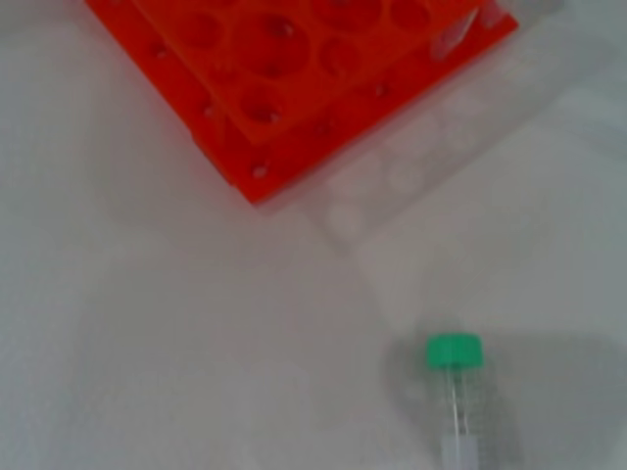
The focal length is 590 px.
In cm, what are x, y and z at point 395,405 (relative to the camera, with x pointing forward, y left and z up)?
(21.3, -2.7, -6.1)

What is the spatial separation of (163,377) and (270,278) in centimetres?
5.2

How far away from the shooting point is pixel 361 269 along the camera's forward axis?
231mm

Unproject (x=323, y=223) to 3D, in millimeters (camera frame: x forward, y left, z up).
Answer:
(236, -1, 5)

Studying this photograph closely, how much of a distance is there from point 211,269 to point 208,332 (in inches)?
0.94

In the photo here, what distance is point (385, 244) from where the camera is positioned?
0.237 meters

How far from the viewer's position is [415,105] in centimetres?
26.4

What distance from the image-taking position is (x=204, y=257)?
22.4 centimetres

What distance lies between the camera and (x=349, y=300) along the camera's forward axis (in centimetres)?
22.6

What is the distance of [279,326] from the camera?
0.218 meters

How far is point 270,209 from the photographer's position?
23.5cm

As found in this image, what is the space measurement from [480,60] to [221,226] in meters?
0.145

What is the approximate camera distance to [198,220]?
9.03 inches

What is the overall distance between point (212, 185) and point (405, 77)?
97mm

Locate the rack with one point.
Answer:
(295, 88)
